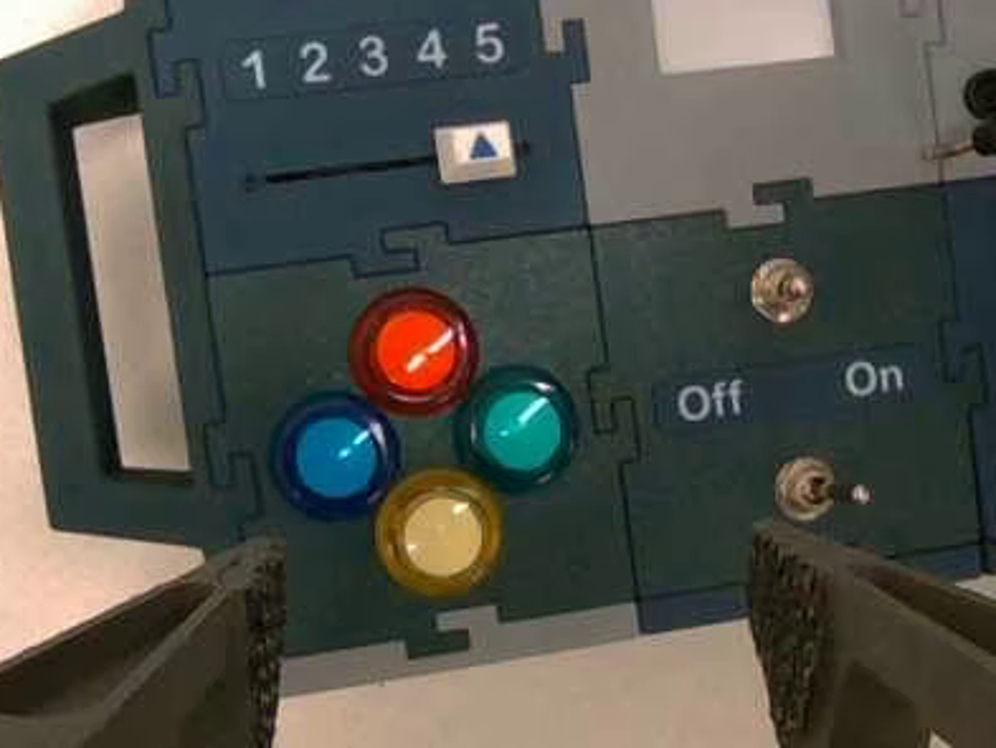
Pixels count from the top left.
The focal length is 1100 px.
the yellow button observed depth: 267 mm
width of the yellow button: 31 mm
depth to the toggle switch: 294 mm
